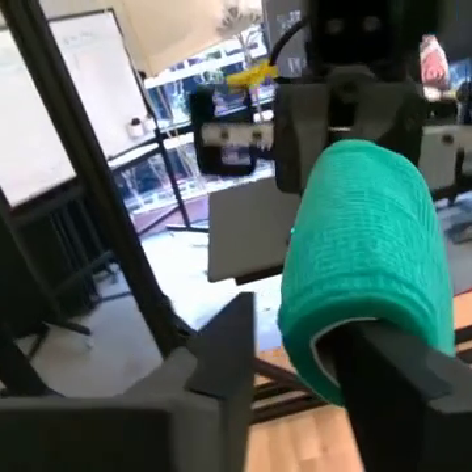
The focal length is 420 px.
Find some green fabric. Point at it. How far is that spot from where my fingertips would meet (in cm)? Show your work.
Where the fingertips would meet: at (297, 308), depth: about 10.9 cm
Green fabric: at (367, 270), depth: about 8.5 cm
Ahead = object depth - fingertip depth = 8.5 - 10.9 = -2.4 cm
Right of the fingertips: about 1.2 cm
Down from the fingertips: about -1.2 cm
Distance = sqrt(ahead^2 + right^2 + down^2) = sqrt((-2.4)^2 + 1.2^2 + (-1.2)^2) = 2.9 cm
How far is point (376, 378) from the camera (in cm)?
7.5
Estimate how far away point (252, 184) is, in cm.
146.7
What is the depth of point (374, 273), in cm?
8.5
